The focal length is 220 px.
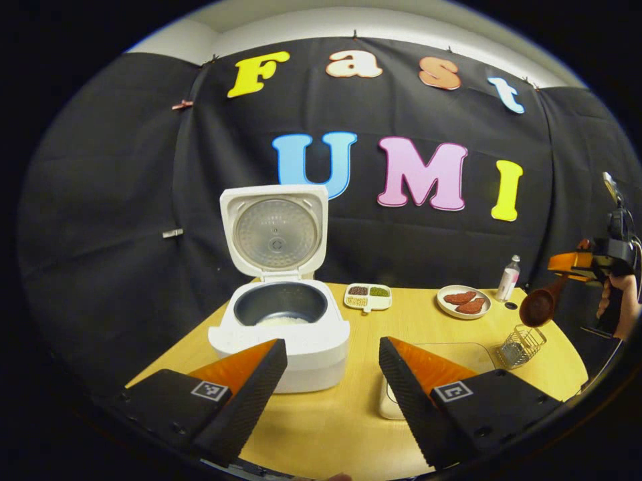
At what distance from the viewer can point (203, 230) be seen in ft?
2.960

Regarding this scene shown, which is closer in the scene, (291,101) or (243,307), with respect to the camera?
(243,307)

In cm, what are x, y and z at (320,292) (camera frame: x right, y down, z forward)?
(-0.1, 13.8, 48.0)

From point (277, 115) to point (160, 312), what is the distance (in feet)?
3.673

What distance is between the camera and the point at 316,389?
30.3cm

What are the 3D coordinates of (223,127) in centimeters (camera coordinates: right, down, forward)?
(-45.9, -59.7, 78.5)

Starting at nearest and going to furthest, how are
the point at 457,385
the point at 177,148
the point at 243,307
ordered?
the point at 457,385 < the point at 243,307 < the point at 177,148

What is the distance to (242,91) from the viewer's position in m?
0.714

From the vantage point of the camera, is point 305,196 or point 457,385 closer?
point 457,385

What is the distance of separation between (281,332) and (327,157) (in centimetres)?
71.6

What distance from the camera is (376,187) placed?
0.773m

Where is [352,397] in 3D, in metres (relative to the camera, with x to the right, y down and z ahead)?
(0.058, 0.355, 0.311)

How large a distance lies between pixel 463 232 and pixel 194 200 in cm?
120.8

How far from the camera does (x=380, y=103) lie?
0.660 meters

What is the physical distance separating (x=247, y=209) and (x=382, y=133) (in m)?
0.608

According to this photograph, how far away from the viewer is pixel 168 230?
0.799 meters

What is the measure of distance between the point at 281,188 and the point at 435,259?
2.302ft

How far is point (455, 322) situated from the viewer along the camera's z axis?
53.0 cm

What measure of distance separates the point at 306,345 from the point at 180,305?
3.005 ft

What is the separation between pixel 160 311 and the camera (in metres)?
0.728

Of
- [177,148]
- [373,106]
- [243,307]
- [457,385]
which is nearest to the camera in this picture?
[457,385]

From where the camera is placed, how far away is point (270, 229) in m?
0.489

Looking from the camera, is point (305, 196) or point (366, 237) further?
point (366, 237)
